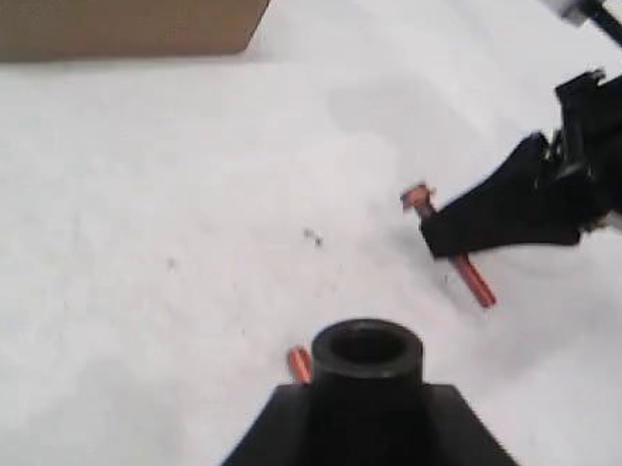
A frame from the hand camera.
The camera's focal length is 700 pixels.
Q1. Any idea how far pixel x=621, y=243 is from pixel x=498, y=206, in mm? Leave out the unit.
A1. 209

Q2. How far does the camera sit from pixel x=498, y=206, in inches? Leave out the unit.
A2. 12.8

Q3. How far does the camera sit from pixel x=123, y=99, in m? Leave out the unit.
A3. 0.350

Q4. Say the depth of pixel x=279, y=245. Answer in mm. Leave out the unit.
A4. 333

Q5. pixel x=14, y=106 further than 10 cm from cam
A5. yes

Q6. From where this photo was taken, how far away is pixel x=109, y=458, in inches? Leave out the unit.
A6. 9.3

